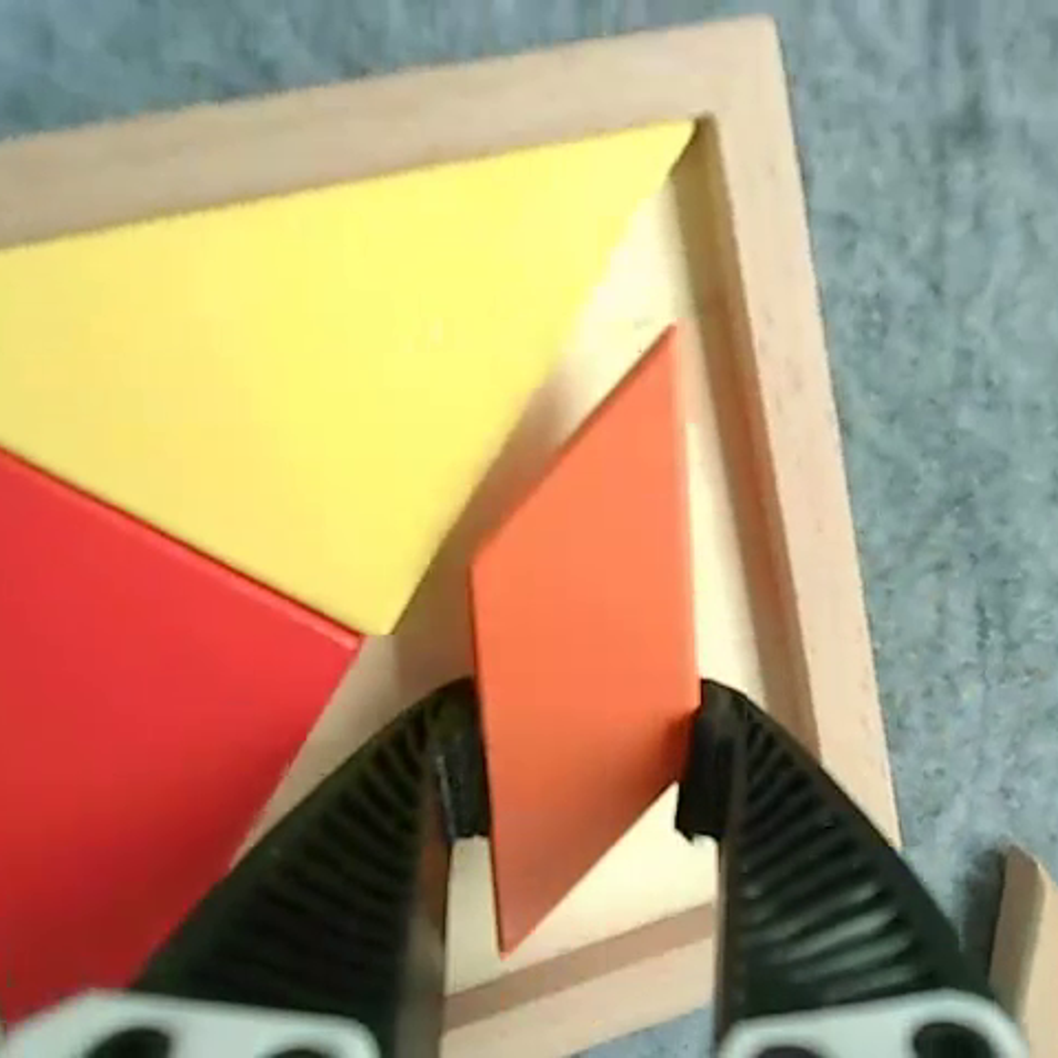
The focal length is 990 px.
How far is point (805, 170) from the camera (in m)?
0.128
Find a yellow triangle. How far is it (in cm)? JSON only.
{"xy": [289, 380], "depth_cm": 10.8}
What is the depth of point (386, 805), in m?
0.097
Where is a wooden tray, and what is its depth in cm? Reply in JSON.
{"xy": [710, 258], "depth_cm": 12.4}
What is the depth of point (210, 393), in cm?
10.7
